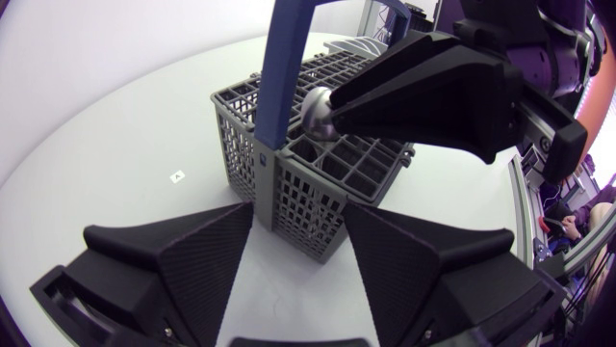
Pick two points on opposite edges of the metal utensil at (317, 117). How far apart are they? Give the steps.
Real size ≈ 3.2 cm
Edges: (313, 89), (321, 140)
Apparent size = √((321 − 313)² + (140 − 89)²) = 52 px
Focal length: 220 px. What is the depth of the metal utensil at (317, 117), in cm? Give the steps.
Depth = focal length × real size ÷ apparent size = 220 × 3.2 ÷ 52 = 13.5 cm
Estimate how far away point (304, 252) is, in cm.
19.6
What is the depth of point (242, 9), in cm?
56.9
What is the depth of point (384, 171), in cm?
13.2
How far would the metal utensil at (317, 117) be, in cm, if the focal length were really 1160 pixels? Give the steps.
Depth = focal length × real size ÷ apparent size = 1160 × 3.2 ÷ 52 = 71.4 cm
